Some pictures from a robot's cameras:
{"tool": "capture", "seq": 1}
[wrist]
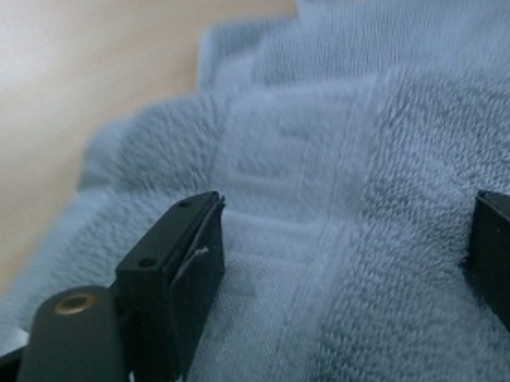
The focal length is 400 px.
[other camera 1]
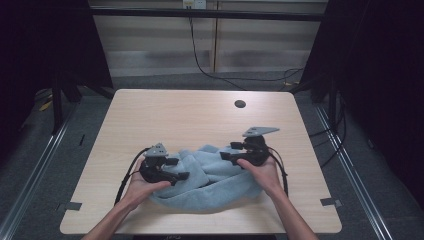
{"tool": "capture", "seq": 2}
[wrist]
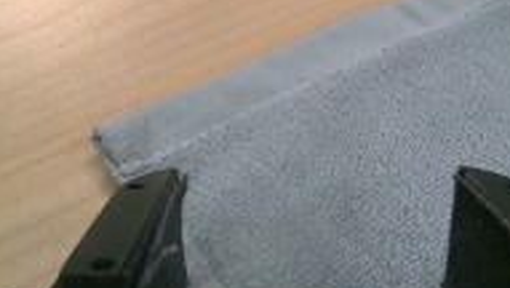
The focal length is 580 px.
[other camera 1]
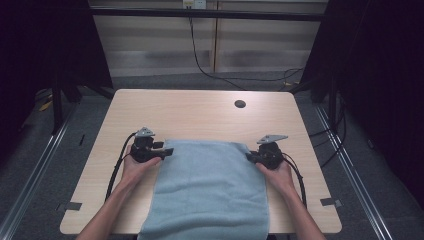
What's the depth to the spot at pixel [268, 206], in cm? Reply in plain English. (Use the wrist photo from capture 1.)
The camera depth at the spot at pixel [268, 206] is 12.4 cm.
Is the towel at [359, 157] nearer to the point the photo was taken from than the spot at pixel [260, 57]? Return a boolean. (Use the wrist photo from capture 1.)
true
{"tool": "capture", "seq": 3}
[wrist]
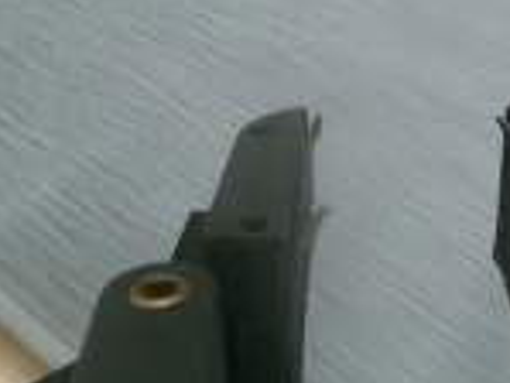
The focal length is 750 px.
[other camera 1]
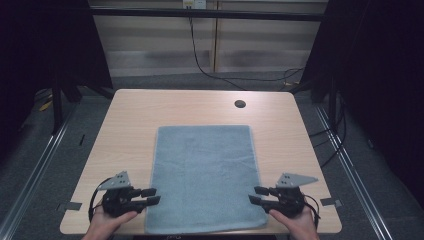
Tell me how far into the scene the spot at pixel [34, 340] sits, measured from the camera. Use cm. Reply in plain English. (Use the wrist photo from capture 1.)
The image puts the spot at pixel [34, 340] at a depth of 6.0 cm.
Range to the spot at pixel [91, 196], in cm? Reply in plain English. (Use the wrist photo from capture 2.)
The camera sees the spot at pixel [91, 196] at a depth of 13.2 cm.
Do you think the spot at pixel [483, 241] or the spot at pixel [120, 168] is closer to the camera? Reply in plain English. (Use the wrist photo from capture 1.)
Looking at the spot at pixel [483, 241] and the spot at pixel [120, 168], what sits nearer the lens is the spot at pixel [483, 241].
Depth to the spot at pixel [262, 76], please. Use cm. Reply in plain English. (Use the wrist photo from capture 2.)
The camera sees the spot at pixel [262, 76] at a depth of 16.3 cm.
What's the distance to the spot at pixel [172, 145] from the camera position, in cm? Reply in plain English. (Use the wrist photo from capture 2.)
From where the picture was taken, the spot at pixel [172, 145] is about 14.4 cm away.
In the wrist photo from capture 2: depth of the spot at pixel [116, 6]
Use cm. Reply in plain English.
The spot at pixel [116, 6] lies at roughly 17.0 cm from the camera.
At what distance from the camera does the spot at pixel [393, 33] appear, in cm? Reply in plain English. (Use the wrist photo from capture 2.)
Along the camera's viewing axis, the spot at pixel [393, 33] is 18.1 cm out.
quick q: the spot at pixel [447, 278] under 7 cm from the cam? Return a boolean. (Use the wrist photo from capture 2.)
false
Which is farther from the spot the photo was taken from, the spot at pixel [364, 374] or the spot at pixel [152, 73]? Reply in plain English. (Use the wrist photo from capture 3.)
Between the spot at pixel [364, 374] and the spot at pixel [152, 73], the greater distance from the camera belongs to the spot at pixel [152, 73].
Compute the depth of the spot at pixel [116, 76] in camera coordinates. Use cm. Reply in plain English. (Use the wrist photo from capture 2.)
The spot at pixel [116, 76] lies at roughly 15.5 cm from the camera.
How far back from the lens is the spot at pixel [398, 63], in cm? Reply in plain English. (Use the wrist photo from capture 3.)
The distance between the lens and the spot at pixel [398, 63] is 20.6 cm.
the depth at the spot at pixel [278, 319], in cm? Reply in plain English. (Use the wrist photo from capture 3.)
Relative to the camera, the spot at pixel [278, 319] sits at a depth of 7.6 cm.
